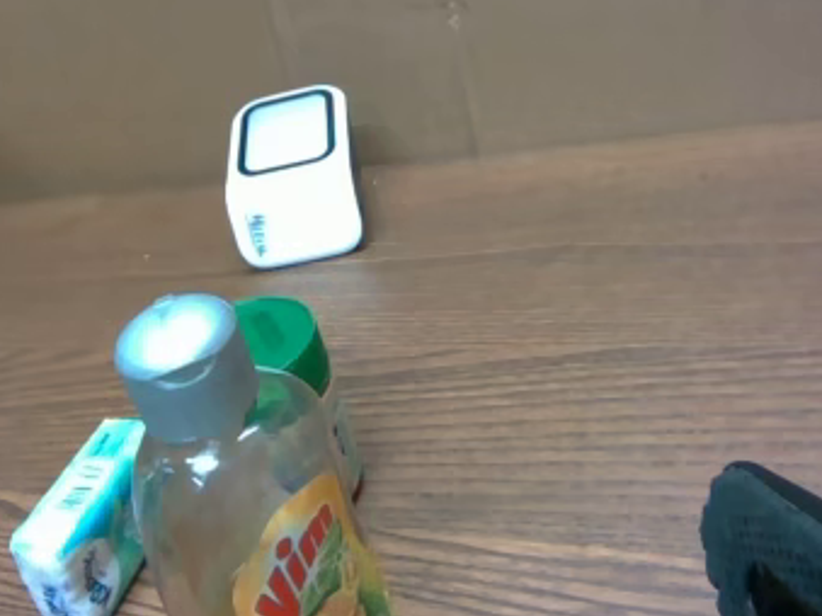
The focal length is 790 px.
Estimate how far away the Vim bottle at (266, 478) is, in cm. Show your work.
Real size ≈ 5.5 cm
Edges: (136, 521), (338, 455)
Apparent size = √((338 − 136)² + (521 − 455)²) = 213 px
Distance from the camera = focal length × real size ÷ apparent size = 790 × 5.5 ÷ 213 = 20.4 cm
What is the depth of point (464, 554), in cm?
30.5
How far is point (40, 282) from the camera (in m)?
0.644
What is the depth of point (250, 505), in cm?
19.1
